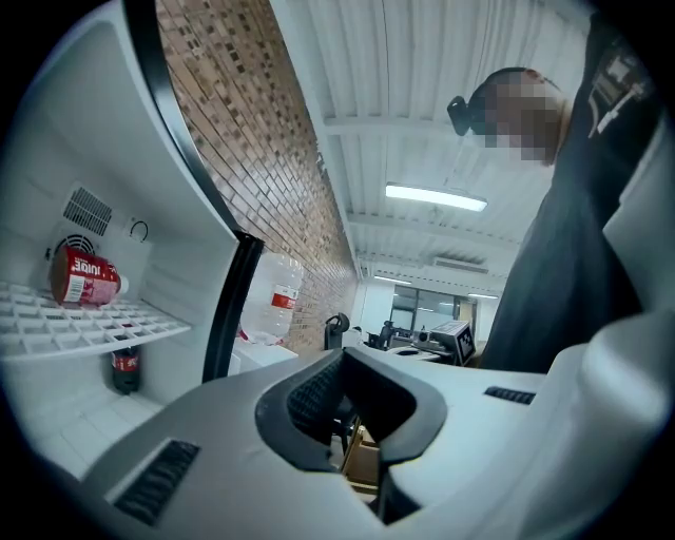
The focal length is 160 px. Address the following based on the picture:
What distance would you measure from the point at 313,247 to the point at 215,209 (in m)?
1.49

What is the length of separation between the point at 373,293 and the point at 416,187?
3462 mm

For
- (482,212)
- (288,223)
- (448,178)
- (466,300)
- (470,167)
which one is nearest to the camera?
(288,223)

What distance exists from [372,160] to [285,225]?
4.929 feet

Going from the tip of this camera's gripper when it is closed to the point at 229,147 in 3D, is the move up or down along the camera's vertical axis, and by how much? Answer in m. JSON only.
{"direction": "up", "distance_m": 0.606}

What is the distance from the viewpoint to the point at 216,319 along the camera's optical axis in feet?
0.90

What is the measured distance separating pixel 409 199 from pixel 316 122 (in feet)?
5.70

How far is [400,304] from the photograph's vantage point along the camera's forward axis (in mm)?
4310

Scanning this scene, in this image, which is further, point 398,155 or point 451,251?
point 451,251

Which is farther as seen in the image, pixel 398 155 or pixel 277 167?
pixel 398 155

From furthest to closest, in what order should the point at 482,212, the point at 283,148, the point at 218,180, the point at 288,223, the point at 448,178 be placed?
the point at 482,212 > the point at 448,178 > the point at 288,223 > the point at 283,148 > the point at 218,180

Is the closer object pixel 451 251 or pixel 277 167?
pixel 277 167

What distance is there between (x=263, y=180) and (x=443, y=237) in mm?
3052

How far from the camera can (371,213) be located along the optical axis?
9.272 ft

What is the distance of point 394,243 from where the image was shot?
3520 mm

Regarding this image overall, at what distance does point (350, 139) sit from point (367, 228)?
6.106ft

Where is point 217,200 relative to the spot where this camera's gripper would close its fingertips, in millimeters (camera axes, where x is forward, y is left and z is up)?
(83, 187, 154)

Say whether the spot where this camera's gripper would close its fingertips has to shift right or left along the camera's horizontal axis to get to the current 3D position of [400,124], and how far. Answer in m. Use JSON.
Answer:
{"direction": "right", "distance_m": 0.569}

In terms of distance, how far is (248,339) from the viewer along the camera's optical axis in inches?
26.51

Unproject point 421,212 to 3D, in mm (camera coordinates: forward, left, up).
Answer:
(2438, -1407, 943)

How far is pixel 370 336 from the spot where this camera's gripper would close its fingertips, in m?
4.06

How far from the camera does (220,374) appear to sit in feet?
0.86

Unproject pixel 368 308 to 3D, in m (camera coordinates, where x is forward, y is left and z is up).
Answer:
(4.506, -0.884, -1.182)

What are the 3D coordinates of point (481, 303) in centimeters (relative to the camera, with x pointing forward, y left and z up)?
(376.2, -428.9, -105.8)

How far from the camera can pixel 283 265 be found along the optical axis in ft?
2.52

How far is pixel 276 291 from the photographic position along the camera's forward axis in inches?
28.35

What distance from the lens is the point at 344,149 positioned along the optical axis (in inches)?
67.77
